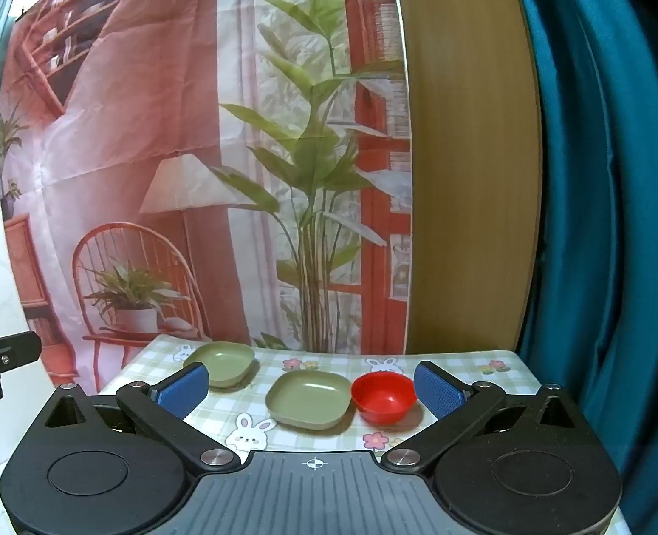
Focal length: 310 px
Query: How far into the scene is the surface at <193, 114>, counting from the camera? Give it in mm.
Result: About 575 mm from the camera.
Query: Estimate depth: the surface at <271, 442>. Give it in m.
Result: The camera is 0.446 m from the surface at <271, 442>.
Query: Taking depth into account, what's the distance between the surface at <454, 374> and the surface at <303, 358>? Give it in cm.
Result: Somewhere around 33.7 cm.
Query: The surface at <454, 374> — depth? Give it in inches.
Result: Around 24.1 in.
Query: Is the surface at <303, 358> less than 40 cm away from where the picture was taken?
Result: Nope
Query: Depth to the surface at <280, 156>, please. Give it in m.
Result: The camera is 0.612 m from the surface at <280, 156>.
